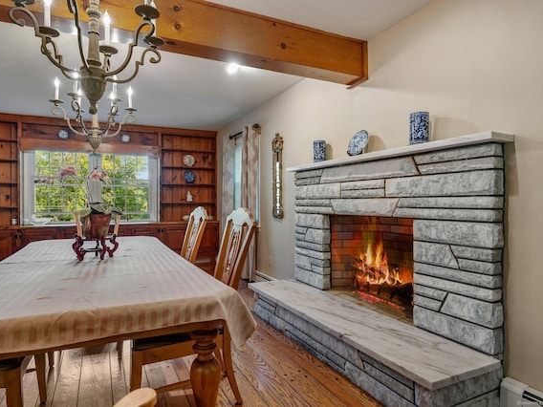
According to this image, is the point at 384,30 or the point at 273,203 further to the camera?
the point at 273,203

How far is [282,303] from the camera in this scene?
277 cm

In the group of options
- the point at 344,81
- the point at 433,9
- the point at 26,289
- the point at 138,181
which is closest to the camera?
the point at 26,289

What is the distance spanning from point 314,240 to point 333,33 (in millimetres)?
1747

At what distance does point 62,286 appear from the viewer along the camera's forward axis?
135 centimetres

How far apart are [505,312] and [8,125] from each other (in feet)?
20.6

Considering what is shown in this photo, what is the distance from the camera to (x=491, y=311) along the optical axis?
1.77 meters

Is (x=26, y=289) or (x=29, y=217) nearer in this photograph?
(x=26, y=289)

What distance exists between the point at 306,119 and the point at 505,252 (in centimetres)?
225

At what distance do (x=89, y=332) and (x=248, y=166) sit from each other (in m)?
3.80

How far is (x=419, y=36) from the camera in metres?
2.32

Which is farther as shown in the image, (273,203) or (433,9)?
(273,203)

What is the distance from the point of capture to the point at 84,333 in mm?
1030

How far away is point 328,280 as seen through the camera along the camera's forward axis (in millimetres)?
3073

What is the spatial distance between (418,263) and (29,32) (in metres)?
3.22

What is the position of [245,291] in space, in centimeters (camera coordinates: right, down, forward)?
(-34, 113, 428)

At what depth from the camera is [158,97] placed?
4.12 meters

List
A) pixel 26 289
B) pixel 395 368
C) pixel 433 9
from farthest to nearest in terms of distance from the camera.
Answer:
pixel 433 9 → pixel 395 368 → pixel 26 289

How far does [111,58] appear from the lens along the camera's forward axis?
9.56ft

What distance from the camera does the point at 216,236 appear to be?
233 inches

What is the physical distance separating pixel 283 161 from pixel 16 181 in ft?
13.5

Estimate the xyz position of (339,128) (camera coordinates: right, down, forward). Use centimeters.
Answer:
(62, -68, 307)

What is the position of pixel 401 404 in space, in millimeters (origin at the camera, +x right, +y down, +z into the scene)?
(671, 1037, 1751)
